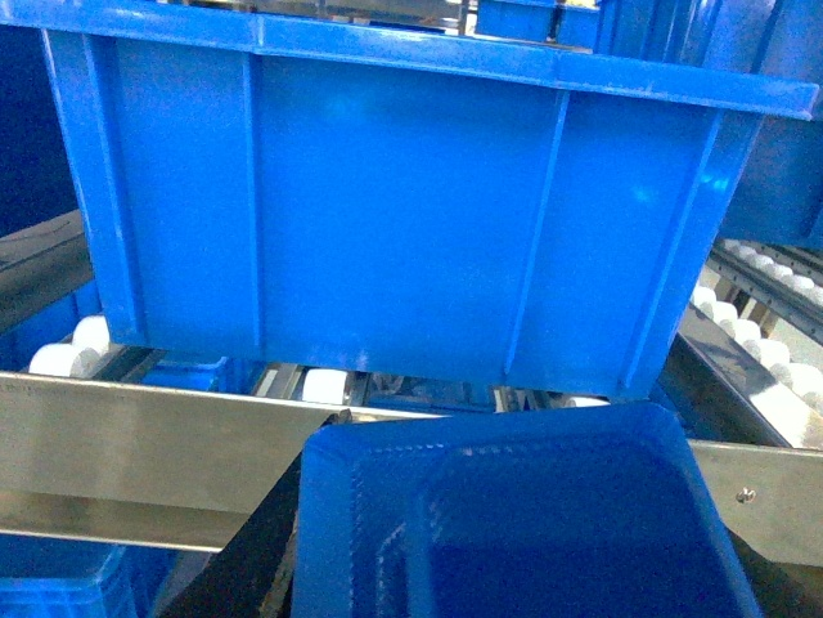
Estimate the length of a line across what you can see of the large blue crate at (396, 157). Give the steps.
Real size ~ 16.7 cm
Opposite edges: (373, 371), (411, 33)
Size in pixels = sqrt((411 - 373)**2 + (371 - 33)**2) = 340 px
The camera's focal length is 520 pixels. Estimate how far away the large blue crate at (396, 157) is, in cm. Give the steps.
Depth = focal length * real size / size in pixels = 520 * 16.7 / 340 = 25.5 cm
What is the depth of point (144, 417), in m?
0.230
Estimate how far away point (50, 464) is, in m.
0.239
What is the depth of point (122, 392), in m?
0.227
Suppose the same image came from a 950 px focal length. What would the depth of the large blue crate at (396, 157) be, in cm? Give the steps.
Depth = focal length * real size / size in pixels = 950 * 16.7 / 340 = 46.7 cm
